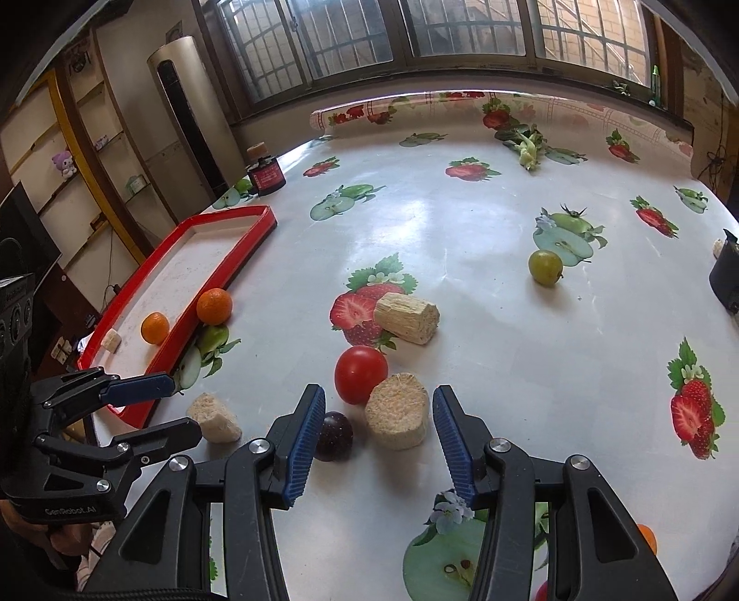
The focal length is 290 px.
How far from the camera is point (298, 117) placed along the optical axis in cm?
140.6

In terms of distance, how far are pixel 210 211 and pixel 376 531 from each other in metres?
0.532

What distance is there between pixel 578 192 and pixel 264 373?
0.390 meters

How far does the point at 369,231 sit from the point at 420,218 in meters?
0.053

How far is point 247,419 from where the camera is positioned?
0.569 feet

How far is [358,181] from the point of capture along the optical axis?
375 mm

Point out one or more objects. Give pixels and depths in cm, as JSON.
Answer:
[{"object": "red tomato", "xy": [360, 375], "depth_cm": 15.0}, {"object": "dark plum", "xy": [333, 435], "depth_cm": 13.5}, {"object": "green plum", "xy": [544, 267], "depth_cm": 17.9}, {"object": "round tan block", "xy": [397, 410], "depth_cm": 13.0}]

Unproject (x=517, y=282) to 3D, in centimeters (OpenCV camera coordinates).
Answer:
(10.7, -2.7, 19.7)

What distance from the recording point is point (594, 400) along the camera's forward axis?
0.420ft

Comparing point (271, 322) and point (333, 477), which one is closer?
point (333, 477)

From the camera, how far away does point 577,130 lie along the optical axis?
0.358 meters

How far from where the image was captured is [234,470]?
6.4 centimetres

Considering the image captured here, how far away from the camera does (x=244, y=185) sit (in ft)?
1.523

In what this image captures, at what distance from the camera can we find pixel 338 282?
238 millimetres

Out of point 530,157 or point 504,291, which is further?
point 530,157

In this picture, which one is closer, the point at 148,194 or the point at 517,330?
the point at 517,330

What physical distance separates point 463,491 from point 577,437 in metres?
0.102

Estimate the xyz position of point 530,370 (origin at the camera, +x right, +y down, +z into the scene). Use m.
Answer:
(0.093, 0.032, 0.153)
